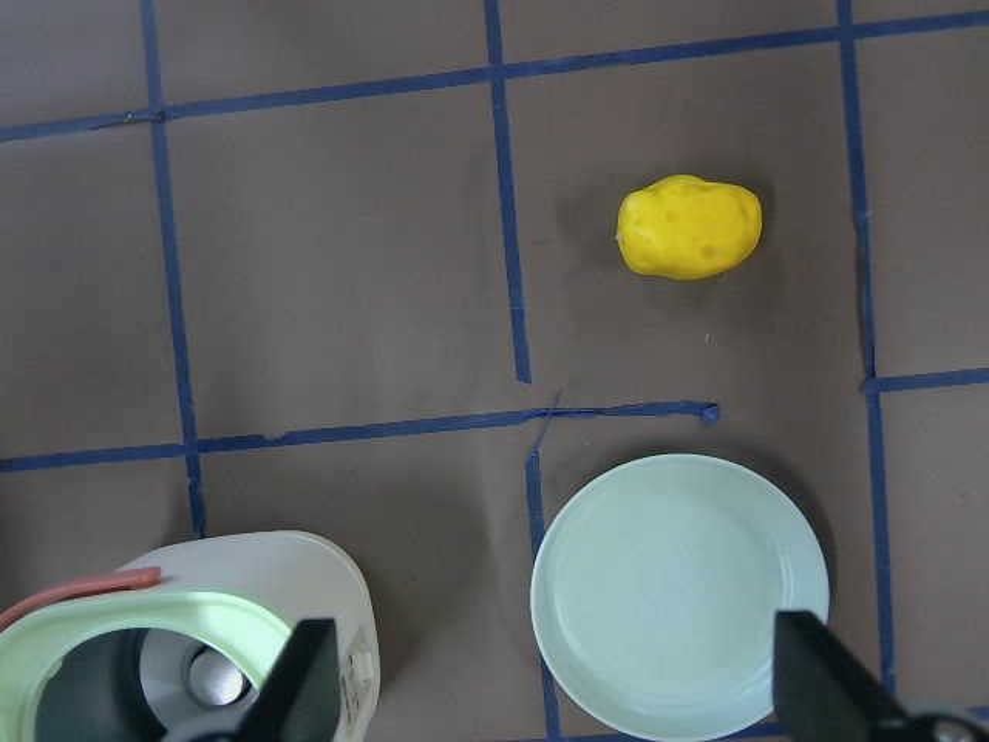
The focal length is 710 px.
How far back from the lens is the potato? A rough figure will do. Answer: Roughly 433 mm from the viewpoint.
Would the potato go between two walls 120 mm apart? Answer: Yes.
